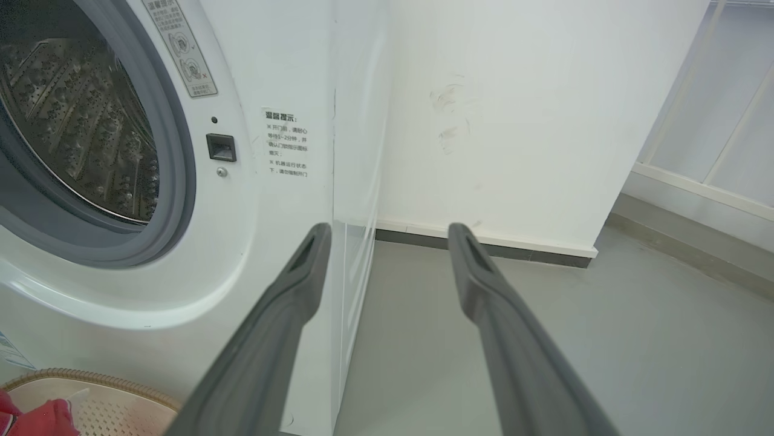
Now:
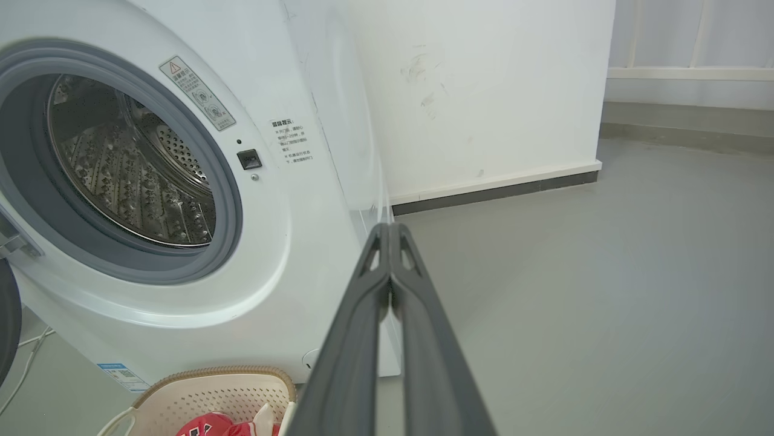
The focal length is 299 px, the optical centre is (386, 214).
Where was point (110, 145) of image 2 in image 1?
[77, 67]
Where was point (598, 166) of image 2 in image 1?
[593, 254]
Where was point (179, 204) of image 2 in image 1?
[137, 159]
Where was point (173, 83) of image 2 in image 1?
[147, 13]
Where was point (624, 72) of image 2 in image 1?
[640, 167]
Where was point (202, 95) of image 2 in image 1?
[181, 42]
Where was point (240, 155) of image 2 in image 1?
[211, 138]
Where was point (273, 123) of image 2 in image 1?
[267, 113]
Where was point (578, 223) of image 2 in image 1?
[562, 308]
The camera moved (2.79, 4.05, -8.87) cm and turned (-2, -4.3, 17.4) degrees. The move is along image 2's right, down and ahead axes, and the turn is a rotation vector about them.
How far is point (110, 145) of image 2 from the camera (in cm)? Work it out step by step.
In image 1: (77, 67)
Lens distortion: too large to triangulate
Estimated depth ≈ 63.1 cm
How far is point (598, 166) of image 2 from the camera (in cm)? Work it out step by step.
In image 1: (593, 254)
Lens distortion: small
Without the rotation = (593, 254) rotated by (2, 4.3, -17.4) degrees = (629, 175)
Parallax in x = 629 − 598 = 31 px
Pixels from centre = 629 − 386 = 243 px
Depth = (focal length × move right − pixels from centre × move ahead) ÷ parallax = (299 × 2.79 − 243 × (-8.87)) ÷ 31 = (834.21 − (-2155.41)) ÷ 31 = 2989.62 ÷ 31 = 96.4 cm
